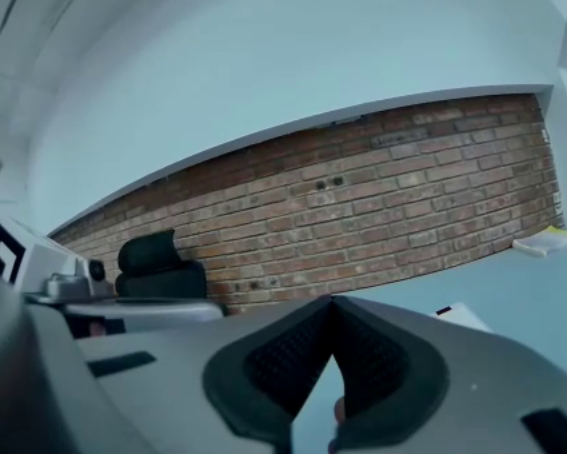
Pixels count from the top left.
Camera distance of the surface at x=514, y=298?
312 mm
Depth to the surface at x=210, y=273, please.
1007 mm
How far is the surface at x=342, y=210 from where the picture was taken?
756 mm
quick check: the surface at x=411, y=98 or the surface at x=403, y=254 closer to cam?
the surface at x=411, y=98
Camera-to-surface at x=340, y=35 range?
539 mm
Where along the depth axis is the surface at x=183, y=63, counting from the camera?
790 mm
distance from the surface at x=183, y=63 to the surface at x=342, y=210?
1032 mm
